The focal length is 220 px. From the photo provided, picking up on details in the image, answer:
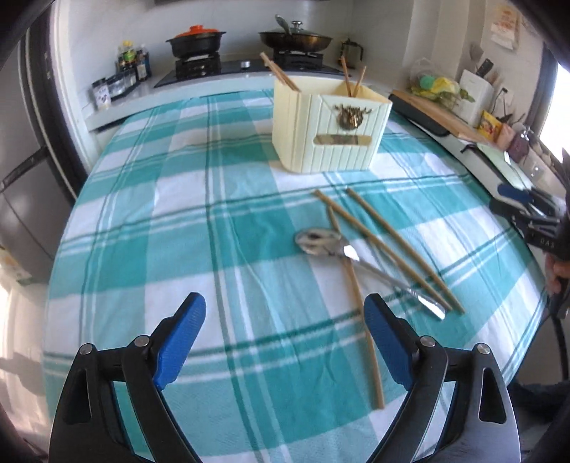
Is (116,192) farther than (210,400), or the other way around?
(116,192)

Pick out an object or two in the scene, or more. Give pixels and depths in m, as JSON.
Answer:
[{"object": "cream holder", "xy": [331, 132], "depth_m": 0.270}]

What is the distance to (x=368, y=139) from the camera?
11.44 inches

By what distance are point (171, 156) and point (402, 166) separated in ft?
1.41

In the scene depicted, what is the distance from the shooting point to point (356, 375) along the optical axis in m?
0.15

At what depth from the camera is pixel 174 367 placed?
2.64 inches

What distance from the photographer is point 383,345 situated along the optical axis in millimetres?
80

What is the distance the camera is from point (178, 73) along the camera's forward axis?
1.988ft

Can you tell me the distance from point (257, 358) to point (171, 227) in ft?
0.58

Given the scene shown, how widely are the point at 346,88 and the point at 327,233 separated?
0.28 m

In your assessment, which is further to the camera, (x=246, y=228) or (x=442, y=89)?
(x=442, y=89)

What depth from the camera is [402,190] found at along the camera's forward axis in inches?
12.54

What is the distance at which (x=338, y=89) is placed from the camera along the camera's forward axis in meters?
0.32

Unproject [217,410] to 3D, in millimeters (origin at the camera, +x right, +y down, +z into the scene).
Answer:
(-53, 141, 130)

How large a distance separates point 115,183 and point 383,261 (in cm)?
42.4

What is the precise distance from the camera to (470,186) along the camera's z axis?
0.36 meters

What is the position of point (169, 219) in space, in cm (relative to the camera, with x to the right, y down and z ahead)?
(-14.2, -2.0, 25.0)
